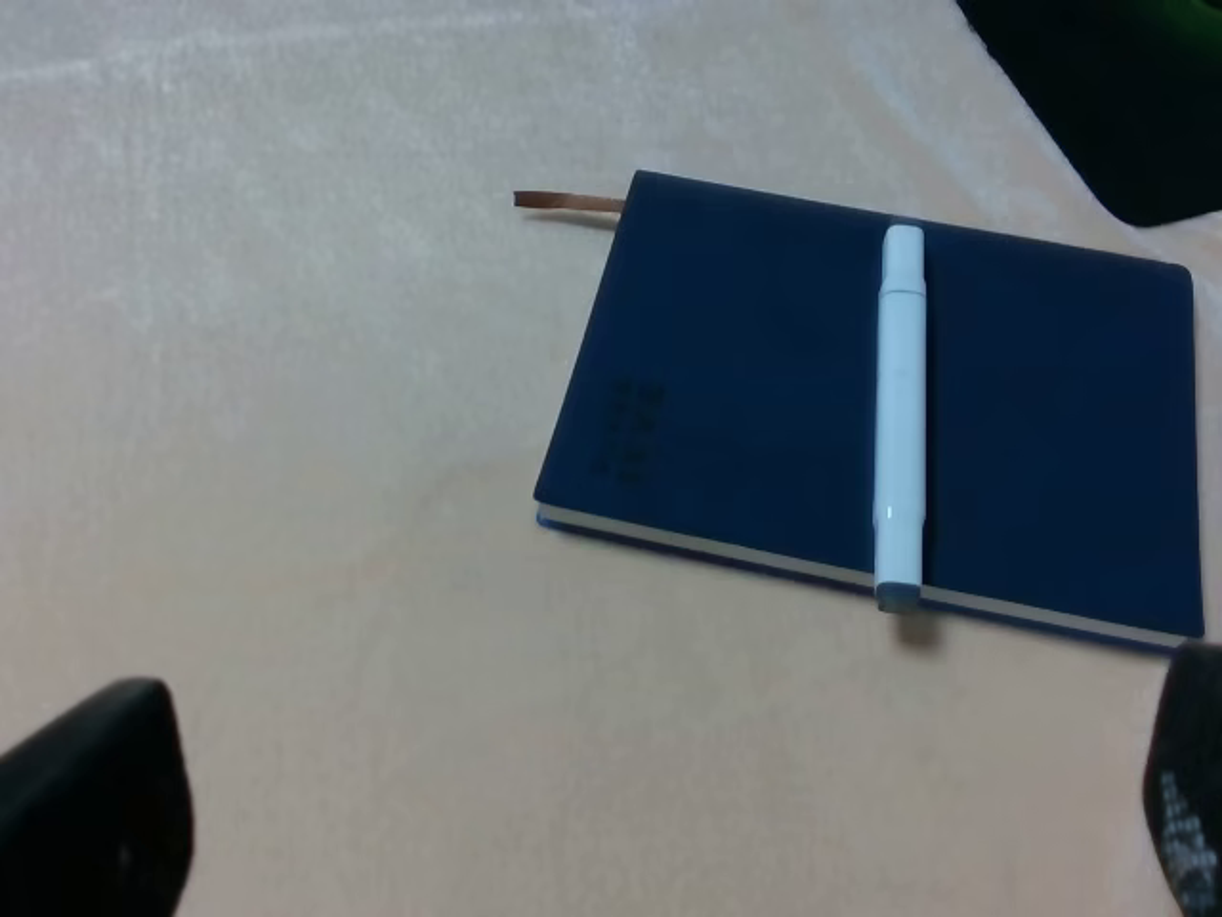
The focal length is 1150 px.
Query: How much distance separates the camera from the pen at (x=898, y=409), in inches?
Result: approximately 14.8 in
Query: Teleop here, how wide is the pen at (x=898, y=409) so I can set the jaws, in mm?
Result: approximately 16 mm
